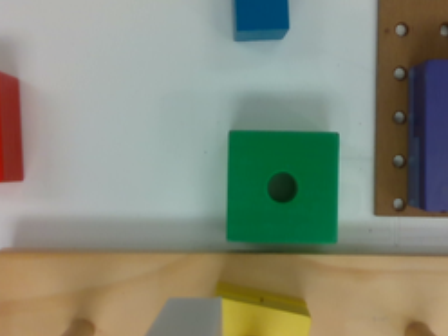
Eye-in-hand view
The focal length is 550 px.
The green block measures 5.8 cm across.
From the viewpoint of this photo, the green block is 29.9 cm away.
